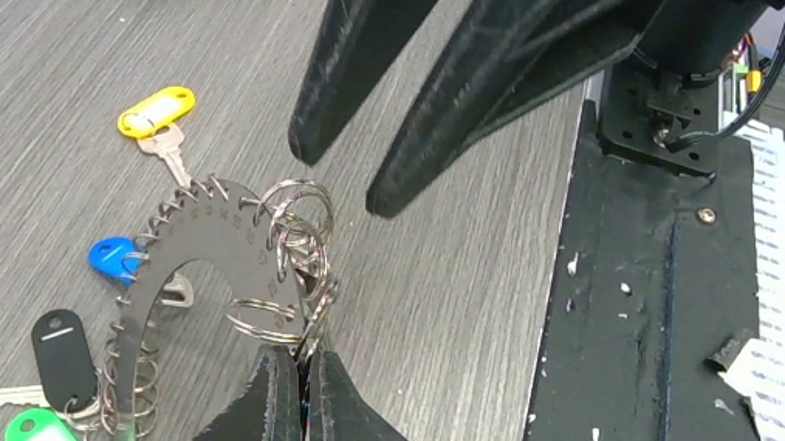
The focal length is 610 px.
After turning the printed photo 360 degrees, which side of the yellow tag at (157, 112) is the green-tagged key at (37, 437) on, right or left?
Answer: left
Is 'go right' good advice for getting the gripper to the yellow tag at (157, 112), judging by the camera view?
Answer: no
